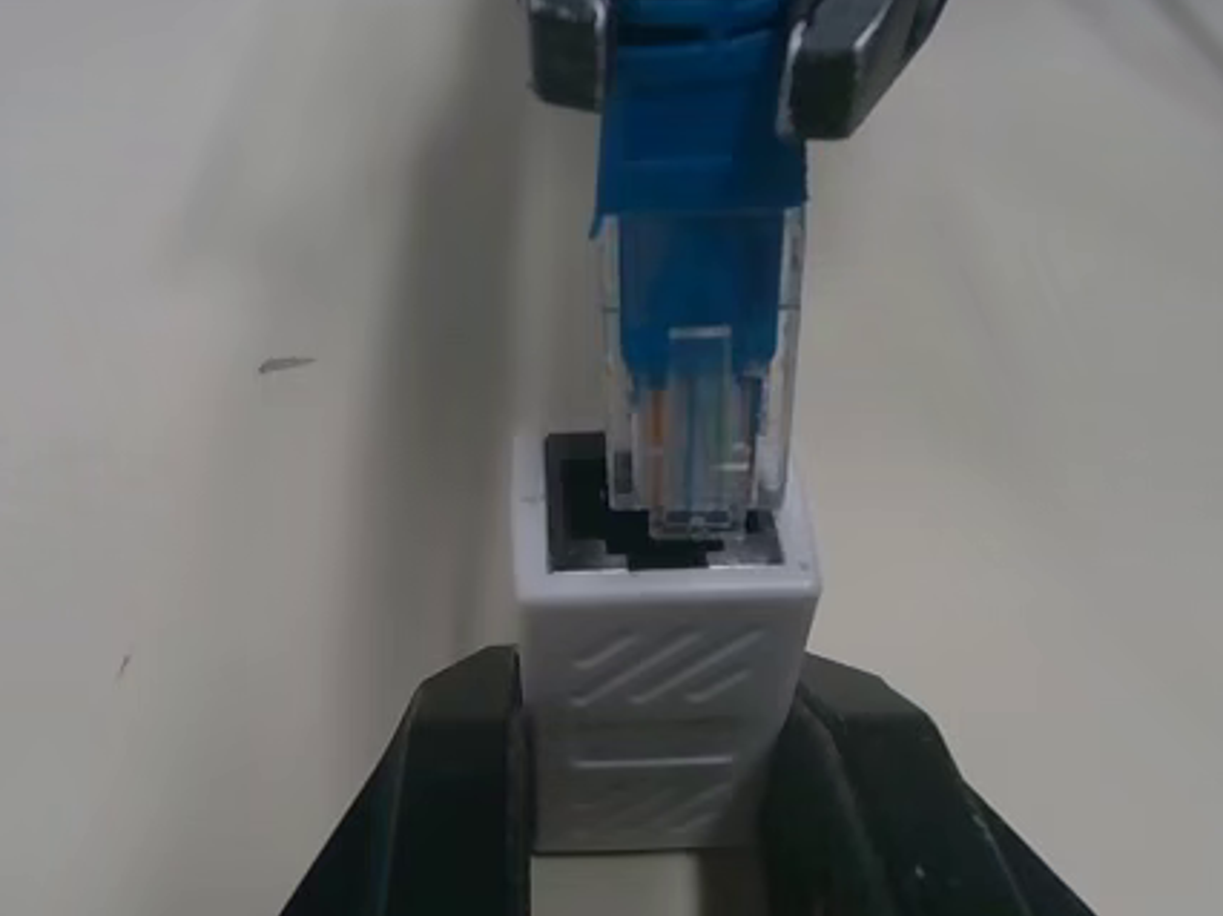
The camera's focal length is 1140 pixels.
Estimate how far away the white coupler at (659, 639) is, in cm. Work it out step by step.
Physical size ≈ 1.9 cm
Opposite edges: (521, 646), (808, 632)
Size in pixels = √((808 - 521)² + (646 - 632)²) = 287 px
Distance = focal length · physical size / size in pixels = 1140 · 1.9 / 287 = 7.5 cm
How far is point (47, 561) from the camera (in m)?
0.119
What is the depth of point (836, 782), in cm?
7.4
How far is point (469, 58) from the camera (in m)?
0.190
